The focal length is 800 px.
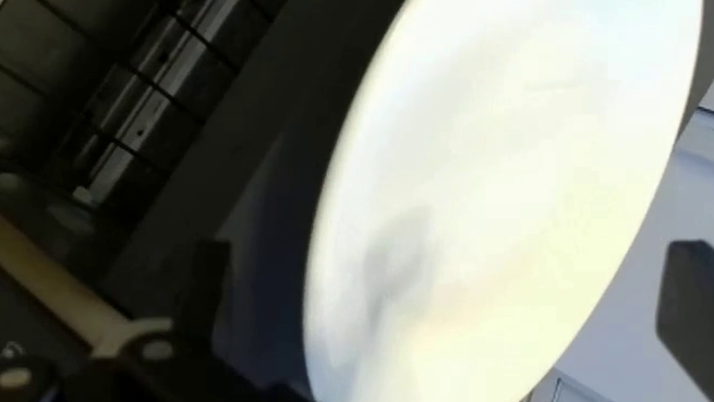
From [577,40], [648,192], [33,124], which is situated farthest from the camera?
[33,124]

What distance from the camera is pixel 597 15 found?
217 mm

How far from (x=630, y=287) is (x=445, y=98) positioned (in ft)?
3.756

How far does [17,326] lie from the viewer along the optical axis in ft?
0.555

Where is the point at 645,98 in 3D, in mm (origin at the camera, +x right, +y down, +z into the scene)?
(88, -32, 252)

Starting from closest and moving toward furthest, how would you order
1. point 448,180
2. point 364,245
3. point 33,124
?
point 364,245, point 448,180, point 33,124

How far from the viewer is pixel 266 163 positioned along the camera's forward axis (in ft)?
0.554

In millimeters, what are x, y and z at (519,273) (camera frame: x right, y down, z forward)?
(47, 21, 241)

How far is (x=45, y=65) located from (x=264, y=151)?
16.9cm

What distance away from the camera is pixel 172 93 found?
1.087ft

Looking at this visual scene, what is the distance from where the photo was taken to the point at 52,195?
264 millimetres

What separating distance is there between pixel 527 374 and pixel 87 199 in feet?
0.586

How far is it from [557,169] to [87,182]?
19.1cm

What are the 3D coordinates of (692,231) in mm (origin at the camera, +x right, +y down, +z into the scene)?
(470, 41, 1169)

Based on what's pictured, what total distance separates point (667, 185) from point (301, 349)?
1077 millimetres

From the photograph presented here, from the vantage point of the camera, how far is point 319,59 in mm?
172

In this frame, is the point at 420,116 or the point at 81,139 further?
the point at 81,139

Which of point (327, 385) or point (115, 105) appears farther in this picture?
point (115, 105)

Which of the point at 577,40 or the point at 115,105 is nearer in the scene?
the point at 577,40

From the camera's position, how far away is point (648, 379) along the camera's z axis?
1252mm

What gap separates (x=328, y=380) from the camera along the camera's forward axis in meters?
0.176

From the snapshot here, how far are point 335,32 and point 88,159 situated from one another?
0.613 feet

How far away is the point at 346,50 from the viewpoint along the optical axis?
172 mm
